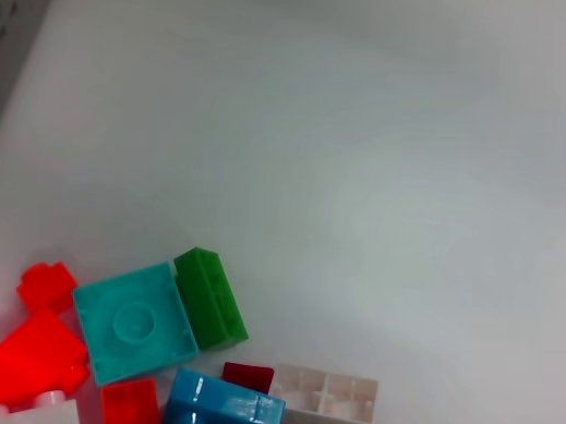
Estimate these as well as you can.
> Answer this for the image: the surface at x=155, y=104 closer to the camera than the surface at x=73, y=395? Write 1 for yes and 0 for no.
0
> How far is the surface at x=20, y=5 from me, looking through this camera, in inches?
8.2
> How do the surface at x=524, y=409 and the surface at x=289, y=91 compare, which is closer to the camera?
surface at x=524, y=409
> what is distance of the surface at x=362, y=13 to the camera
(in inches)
11.3
